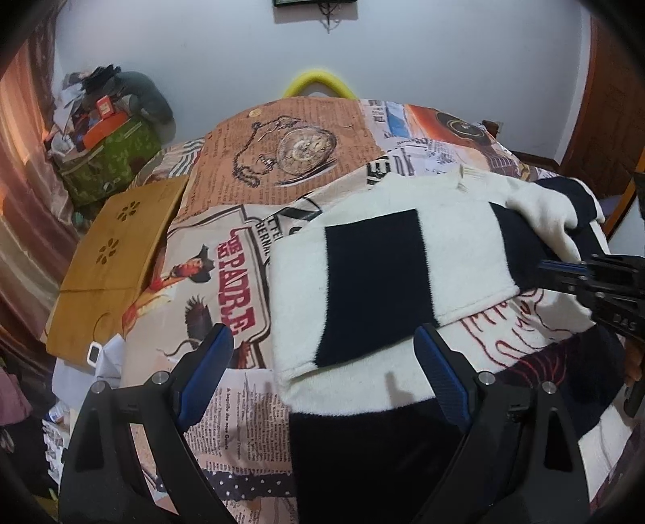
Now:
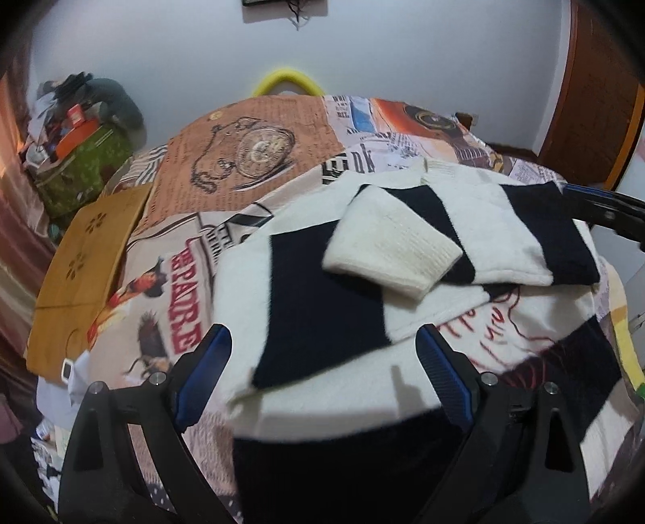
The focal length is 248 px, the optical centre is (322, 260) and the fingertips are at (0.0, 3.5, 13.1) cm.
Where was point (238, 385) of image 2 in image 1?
[299, 363]
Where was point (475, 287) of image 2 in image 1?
[509, 281]
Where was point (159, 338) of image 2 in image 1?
[208, 321]
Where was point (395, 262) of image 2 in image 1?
[443, 255]
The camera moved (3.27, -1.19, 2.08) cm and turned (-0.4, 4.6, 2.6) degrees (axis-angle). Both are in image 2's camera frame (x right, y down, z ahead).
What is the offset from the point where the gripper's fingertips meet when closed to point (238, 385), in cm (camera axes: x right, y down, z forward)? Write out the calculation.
Same point in image 1: (299, 363)
Lens distortion: too large to triangulate
Depth by eye: about 15.6 cm
Right of the camera: about -6.1 cm
Down from the camera: about 9.0 cm
From the fingertips = (right, down, depth) - fingertips = (-6.1, 9.0, 15.6) - (0.0, 3.5, 13.1) = (-6.1, 5.5, 2.5) cm
Between the fingers? no
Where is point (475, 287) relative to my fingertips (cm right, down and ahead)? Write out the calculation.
Same point in image 1: (509, 281)
Lens distortion: too large to triangulate
Depth by eye: about 18.8 cm
Right of the camera: about 13.5 cm
Down from the camera: about 2.4 cm
From the fingertips = (right, down, depth) - fingertips = (13.5, 2.4, 18.8) - (0.0, 3.5, 13.1) = (13.5, -1.1, 5.7) cm
Between the fingers? no
